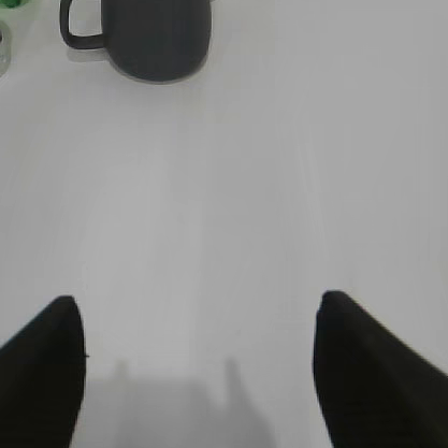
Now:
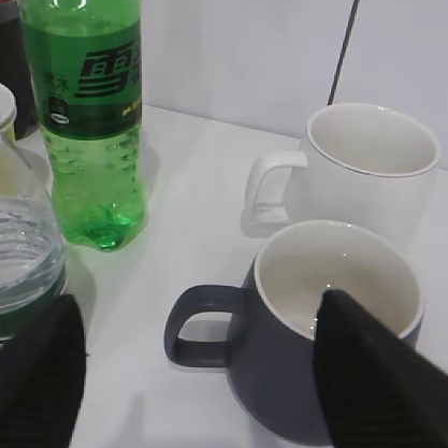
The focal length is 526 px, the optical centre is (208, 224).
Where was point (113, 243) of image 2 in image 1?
[15, 3]
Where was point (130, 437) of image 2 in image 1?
[52, 93]
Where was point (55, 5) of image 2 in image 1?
out of view
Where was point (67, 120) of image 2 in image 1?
out of view
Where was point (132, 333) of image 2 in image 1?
[42, 48]
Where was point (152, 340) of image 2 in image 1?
[56, 49]
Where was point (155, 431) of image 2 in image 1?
[67, 89]
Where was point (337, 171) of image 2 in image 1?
out of view
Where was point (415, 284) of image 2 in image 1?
out of view
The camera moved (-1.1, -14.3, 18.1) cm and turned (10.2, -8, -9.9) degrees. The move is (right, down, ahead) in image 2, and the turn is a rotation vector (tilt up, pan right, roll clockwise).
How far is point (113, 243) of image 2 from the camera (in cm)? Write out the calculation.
Match in image 1: (15, 3)
Lens distortion: small
Corrected for the turn = (15, 3) rotated by (-10.2, 8, 9.9) degrees = (132, 91)
Parallax in y = 91 - 243 = -152 px
Pixels from centre = 91 - 224 = -133 px
Depth = (focal length × move down - pixels from centre × move ahead) / parallax = (526 × (-14.3) - (-133) × 18.1) / (-152) = (-7521.8 - (-2407.3)) / (-152) = -5114.5 / (-152) = 33.6 cm
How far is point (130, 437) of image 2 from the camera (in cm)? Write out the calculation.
Match in image 1: (52, 93)
Lens distortion: small
Corrected for the turn = (52, 93) rotated by (-10.2, 8, 9.9) degrees = (148, 174)
Parallax in y = 174 - 437 = -263 px
Pixels from centre = 174 - 224 = -50 px
Depth = (focal length × move down - pixels from centre × move ahead) / parallax = (526 × (-14.3) - (-50) × 18.1) / (-263) = (-7521.8 - (-905)) / (-263) = -6616.8 / (-263) = 25.2 cm
